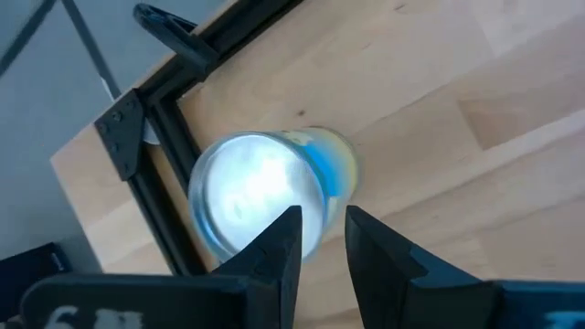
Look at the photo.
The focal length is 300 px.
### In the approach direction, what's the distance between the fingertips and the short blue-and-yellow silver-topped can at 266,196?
0.025 metres ahead.

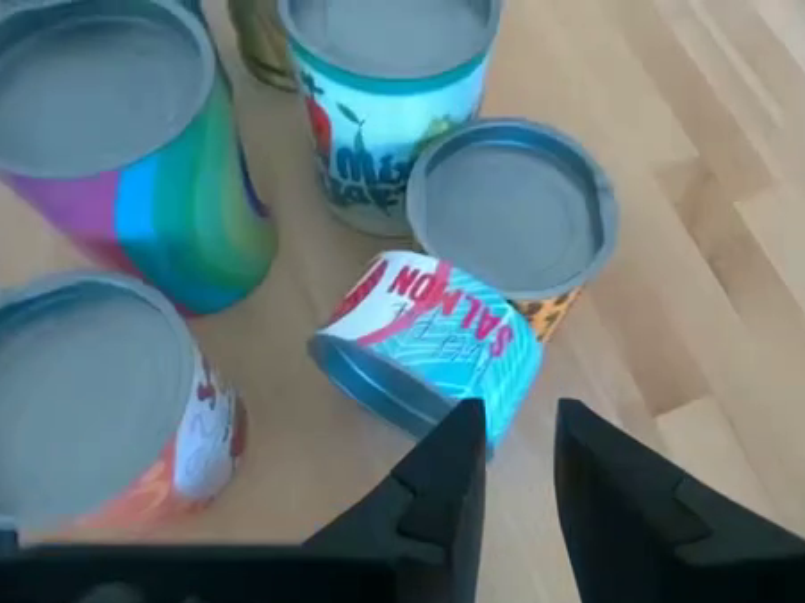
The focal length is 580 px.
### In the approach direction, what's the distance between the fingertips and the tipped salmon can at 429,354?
0.041 metres ahead.

